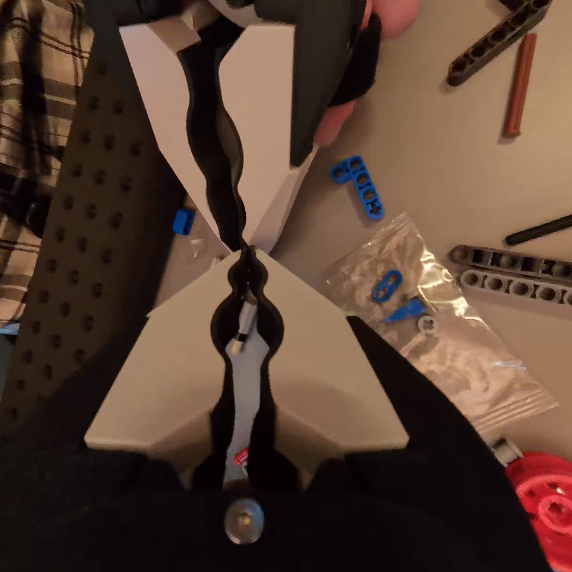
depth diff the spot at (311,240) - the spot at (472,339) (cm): 2.6
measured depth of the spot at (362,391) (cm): 7.6
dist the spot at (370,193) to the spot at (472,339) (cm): 7.6
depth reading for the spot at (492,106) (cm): 15.1
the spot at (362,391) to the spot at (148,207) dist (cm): 16.1
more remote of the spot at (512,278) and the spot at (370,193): spot at (370,193)
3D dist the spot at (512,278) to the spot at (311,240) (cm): 8.3
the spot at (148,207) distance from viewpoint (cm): 18.7
